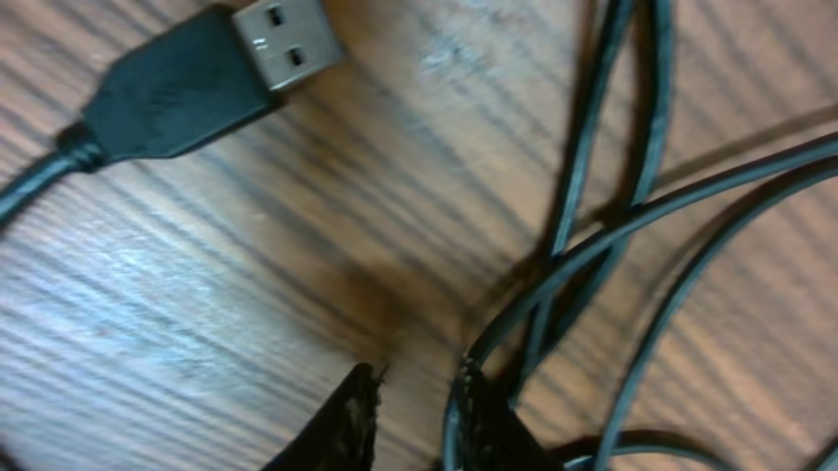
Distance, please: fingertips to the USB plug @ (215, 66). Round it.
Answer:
about 7 centimetres
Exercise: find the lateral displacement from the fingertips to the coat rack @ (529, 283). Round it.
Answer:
I don't see any coat rack in this image.
